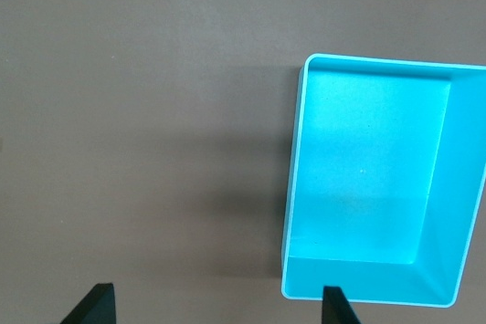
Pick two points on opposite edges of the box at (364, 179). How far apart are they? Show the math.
Actual size ~ 24.8 cm
Opposite edges: (289, 172), (481, 191)
Size in the image = sqrt((481 - 289)**2 + (191 - 172)**2) = 193 px
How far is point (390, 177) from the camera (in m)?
0.55
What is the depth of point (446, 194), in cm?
51.2
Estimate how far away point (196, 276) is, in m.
0.58
